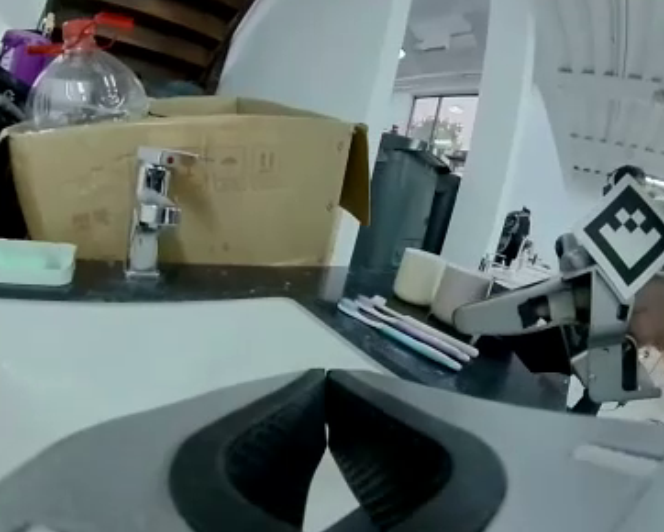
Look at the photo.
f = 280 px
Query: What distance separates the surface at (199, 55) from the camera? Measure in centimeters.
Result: The surface at (199, 55) sits about 157.7 centimeters away.
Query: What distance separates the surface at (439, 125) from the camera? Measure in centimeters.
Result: The surface at (439, 125) sits about 411.7 centimeters away.
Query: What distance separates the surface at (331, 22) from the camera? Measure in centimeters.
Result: The surface at (331, 22) sits about 94.5 centimeters away.
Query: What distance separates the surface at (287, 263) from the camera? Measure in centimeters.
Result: The surface at (287, 263) sits about 55.8 centimeters away.
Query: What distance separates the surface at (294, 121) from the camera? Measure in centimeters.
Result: The surface at (294, 121) sits about 40.6 centimeters away.
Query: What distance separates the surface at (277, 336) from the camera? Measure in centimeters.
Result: The surface at (277, 336) sits about 31.3 centimeters away.
